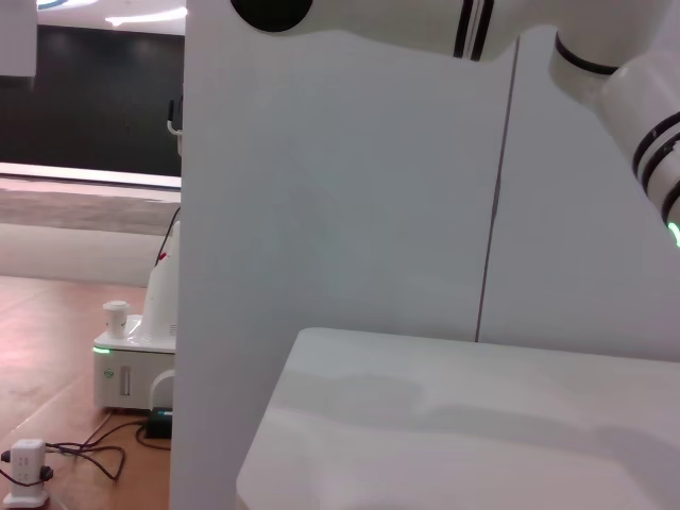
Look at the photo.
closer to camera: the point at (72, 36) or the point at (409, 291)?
The point at (409, 291).
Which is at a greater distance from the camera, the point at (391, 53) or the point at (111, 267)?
The point at (111, 267).
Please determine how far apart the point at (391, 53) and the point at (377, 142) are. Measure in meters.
Around 0.102 m.
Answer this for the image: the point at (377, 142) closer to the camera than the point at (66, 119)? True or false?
True.
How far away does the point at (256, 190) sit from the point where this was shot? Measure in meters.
Around 0.784 m.
